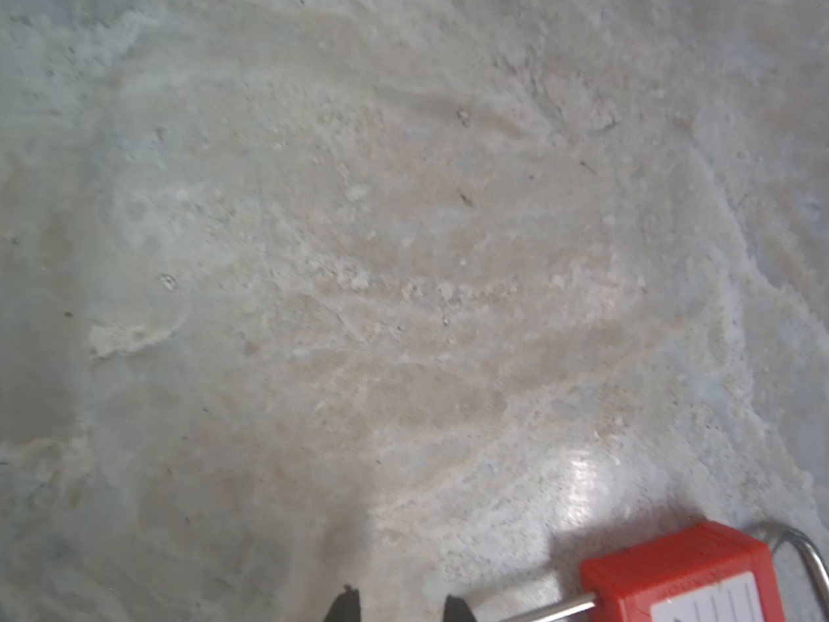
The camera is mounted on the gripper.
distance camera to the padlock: 0.12 meters
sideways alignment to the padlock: right 0.08 meters
